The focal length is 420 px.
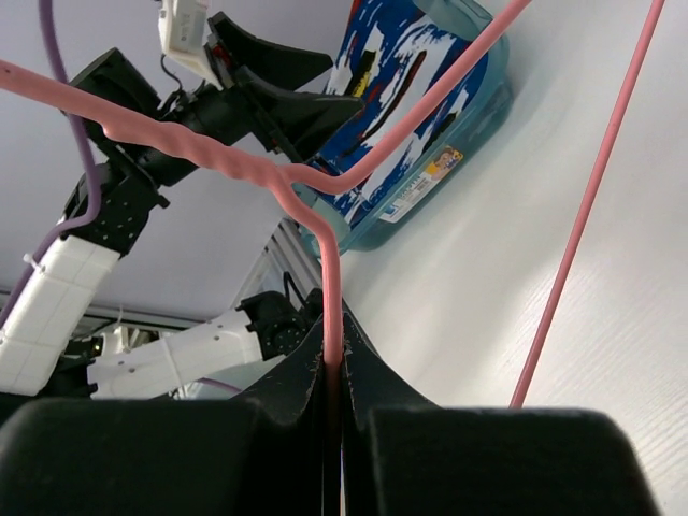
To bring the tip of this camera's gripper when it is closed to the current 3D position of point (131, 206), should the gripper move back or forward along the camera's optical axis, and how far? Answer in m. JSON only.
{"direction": "forward", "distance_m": 0.230}

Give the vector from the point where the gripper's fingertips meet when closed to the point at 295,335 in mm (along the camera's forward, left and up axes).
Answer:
(410, 61, -78)

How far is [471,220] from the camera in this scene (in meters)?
0.510

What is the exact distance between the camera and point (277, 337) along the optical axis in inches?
21.51

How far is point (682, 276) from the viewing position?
340 mm

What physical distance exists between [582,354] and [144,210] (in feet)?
1.392

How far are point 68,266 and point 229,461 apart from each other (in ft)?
1.407

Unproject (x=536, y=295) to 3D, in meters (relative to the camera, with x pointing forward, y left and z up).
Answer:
(0.428, -0.197, -0.034)

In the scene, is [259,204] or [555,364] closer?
[555,364]

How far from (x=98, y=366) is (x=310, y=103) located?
37.7 centimetres

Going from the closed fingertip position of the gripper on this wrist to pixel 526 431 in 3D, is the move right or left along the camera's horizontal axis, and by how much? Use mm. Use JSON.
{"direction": "right", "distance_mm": 18}

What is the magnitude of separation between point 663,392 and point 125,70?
1.669ft

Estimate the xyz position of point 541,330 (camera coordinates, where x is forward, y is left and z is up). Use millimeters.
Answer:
(415, -195, -68)

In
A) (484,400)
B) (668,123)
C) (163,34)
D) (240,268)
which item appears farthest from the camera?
(240,268)

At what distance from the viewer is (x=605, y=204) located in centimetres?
39.7

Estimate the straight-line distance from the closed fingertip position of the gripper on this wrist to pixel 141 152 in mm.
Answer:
317

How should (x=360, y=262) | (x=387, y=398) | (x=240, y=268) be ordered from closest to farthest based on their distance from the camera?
(x=387, y=398) → (x=360, y=262) → (x=240, y=268)

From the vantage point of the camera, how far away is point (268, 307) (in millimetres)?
559

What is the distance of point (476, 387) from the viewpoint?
0.457m

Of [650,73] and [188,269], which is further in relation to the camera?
[188,269]

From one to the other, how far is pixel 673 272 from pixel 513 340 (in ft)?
0.500

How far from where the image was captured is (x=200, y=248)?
31.95 inches

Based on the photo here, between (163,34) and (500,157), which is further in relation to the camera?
(500,157)

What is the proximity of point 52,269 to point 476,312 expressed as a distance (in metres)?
0.431

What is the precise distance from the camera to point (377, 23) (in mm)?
551

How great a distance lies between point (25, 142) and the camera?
59.6cm

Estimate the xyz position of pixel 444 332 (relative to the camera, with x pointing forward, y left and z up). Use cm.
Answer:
(50.5, -12.1, -8.5)
